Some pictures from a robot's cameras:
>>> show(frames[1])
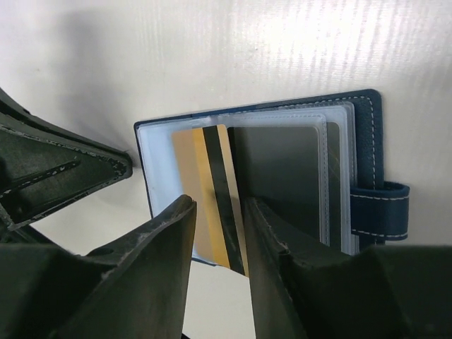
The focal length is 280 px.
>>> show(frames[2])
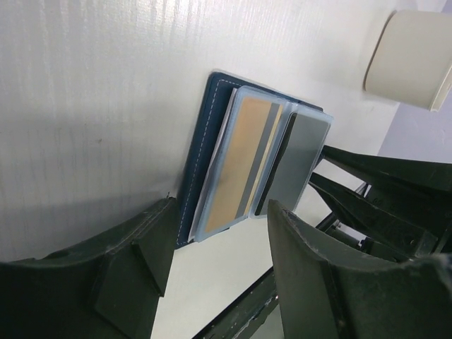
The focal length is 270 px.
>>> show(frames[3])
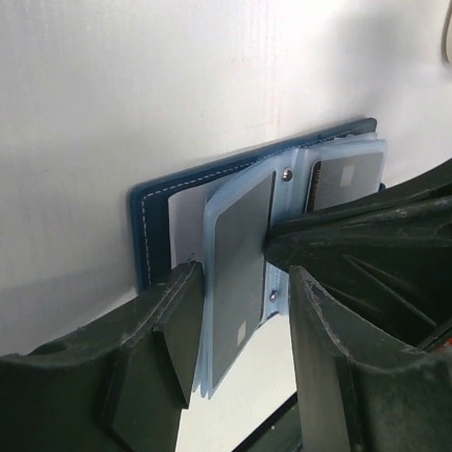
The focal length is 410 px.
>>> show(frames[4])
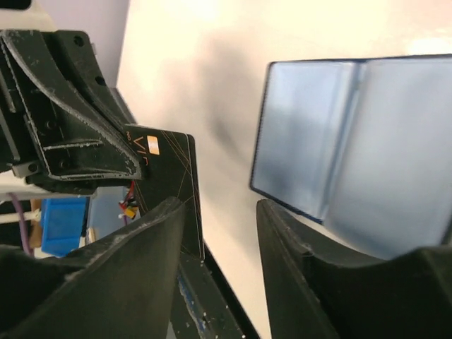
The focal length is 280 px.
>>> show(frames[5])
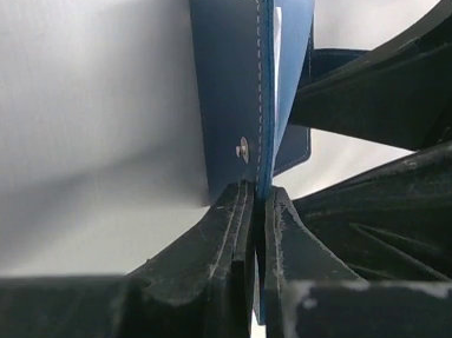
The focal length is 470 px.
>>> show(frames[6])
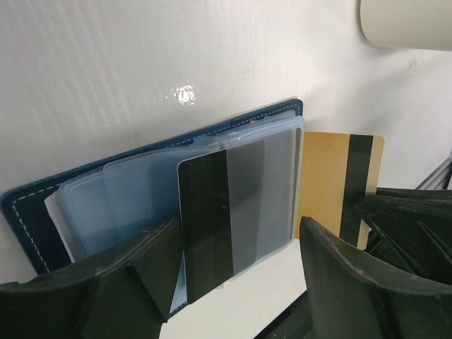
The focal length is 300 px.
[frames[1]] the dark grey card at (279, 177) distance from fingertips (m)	0.035
